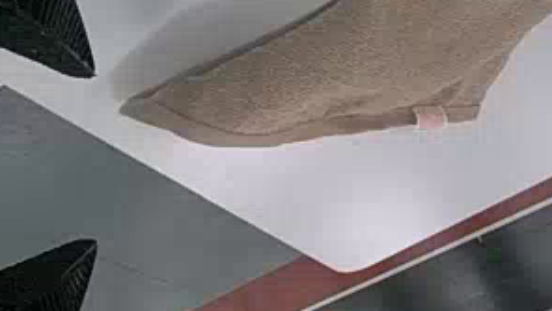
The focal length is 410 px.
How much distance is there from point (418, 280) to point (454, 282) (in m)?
0.47

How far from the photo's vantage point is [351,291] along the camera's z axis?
309.7 cm

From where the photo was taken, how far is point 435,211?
50.3 cm

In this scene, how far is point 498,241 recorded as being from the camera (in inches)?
120.54

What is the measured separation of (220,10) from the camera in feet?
0.77

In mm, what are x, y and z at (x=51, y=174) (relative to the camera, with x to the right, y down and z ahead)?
(-805, 67, 1386)

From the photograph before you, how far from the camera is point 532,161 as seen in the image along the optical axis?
18.49 inches

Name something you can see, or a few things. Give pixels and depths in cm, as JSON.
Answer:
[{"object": "small pale label", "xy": [431, 116], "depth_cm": 33.6}]

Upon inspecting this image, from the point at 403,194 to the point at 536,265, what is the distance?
4109mm

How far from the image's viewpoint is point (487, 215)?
2.64 meters

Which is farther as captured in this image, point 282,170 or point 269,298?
point 269,298

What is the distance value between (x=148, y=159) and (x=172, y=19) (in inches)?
4.69

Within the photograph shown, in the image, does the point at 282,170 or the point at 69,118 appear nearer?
the point at 69,118

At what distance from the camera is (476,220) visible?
2.67 m

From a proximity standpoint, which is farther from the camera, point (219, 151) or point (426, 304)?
point (426, 304)

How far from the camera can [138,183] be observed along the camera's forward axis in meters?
1.57

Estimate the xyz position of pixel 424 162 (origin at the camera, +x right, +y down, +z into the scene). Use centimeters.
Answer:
(14.6, 0.7, 41.4)

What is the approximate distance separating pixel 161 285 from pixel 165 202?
2.618 ft
